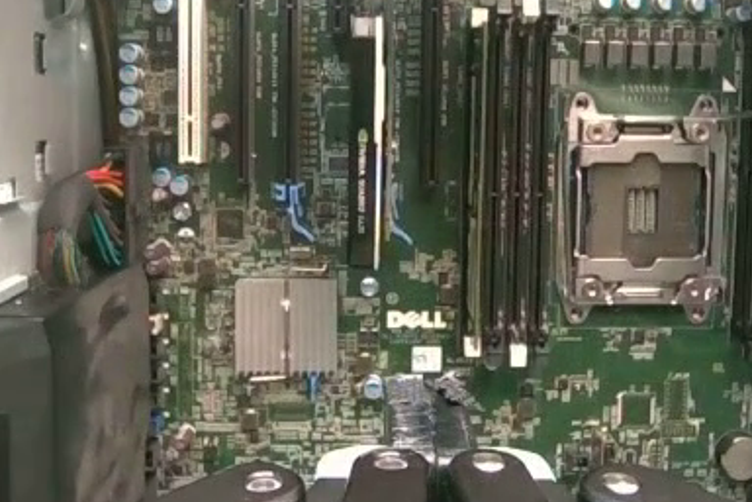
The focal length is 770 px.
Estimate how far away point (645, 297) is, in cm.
34.2
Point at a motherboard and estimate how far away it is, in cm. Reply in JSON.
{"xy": [494, 140], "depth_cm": 33.8}
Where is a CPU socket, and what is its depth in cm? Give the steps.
Position in the image: (647, 189)
Edges: (644, 302), (647, 115)
Size in pixels = √((647 − 644)² + (302 − 115)²) = 187 px
True size ≈ 8.3 cm
Depth = focal length × true size / size in pixels = 770 × 8.3 / 187 = 34.2 cm
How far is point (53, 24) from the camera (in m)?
0.286
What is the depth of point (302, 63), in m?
0.336
